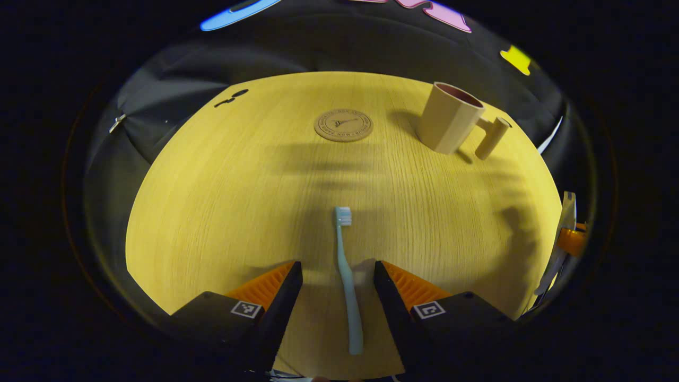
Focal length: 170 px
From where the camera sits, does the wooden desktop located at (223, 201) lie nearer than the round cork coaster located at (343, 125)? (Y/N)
Y

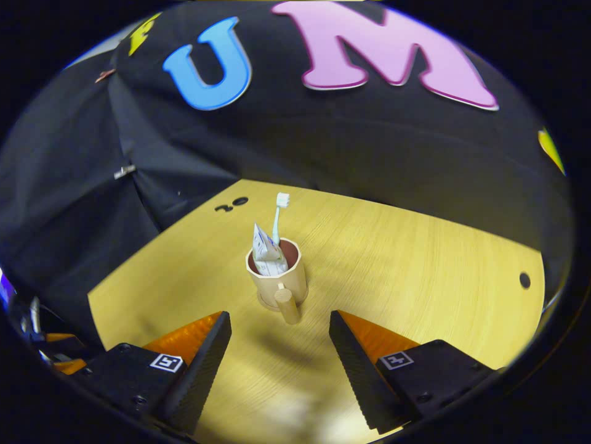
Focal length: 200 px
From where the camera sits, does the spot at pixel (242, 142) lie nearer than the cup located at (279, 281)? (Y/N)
N

